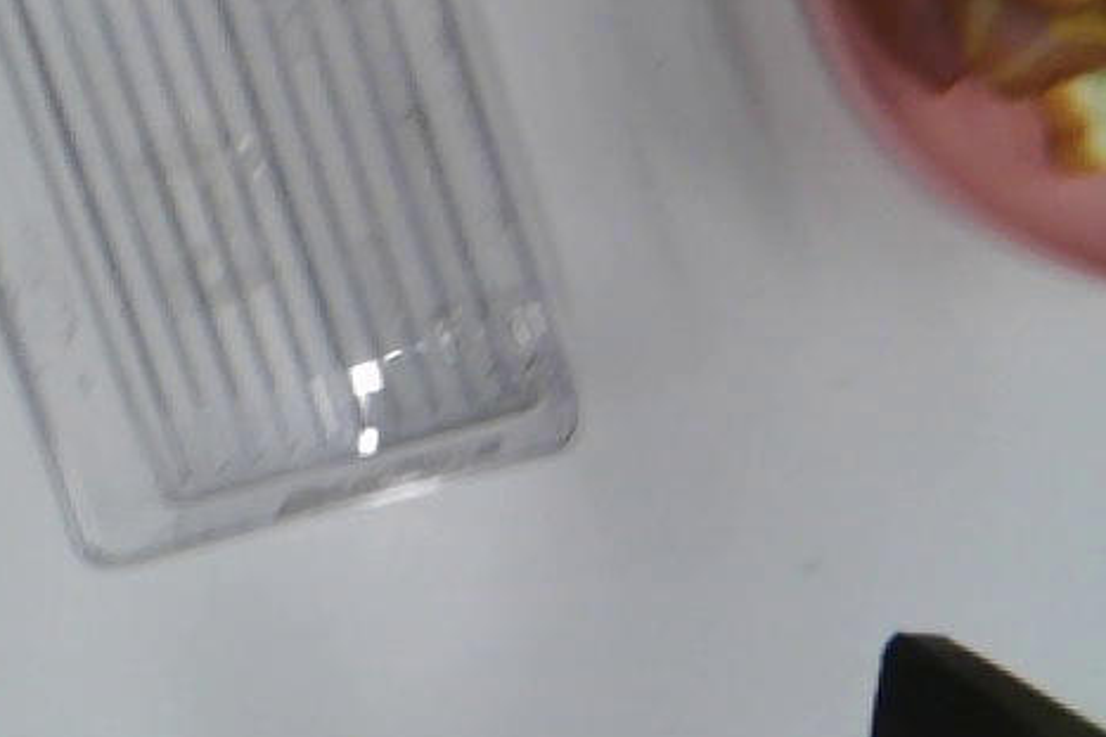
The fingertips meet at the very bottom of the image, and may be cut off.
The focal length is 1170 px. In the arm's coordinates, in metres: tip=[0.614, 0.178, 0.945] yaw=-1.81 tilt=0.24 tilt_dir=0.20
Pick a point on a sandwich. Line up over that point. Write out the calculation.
Sandwich: pixel (1047, 1)
Spot straight below the gripper: (483, 422)
Offset right in the picture ≈ 0.122 m
Offset up in the picture ≈ 0.106 m
Picture right, in the arm's axes = (cos(yaw), sin(yaw)) = (cos(-1.81), sin(-1.81)) = (-0.237, -0.972)
Picture up, in the arm's axes = (-sin(yaw), cos(yaw)) = (0.972, -0.237)
Move = offset right · picture right + offset up · picture up = 0.122 · (-0.237, -0.972) + 0.106 · (0.972, -0.237) = (0.074, -0.144) m
New position = tip + move = (0.614, 0.178) + (0.074, -0.144) = (0.688, 0.034) m
Distance to move = √(0.074² + (-0.144)²) = 0.162 m
Lined up to begin with (within 0.02 m)? 0.162 ≥ 0.02, so no
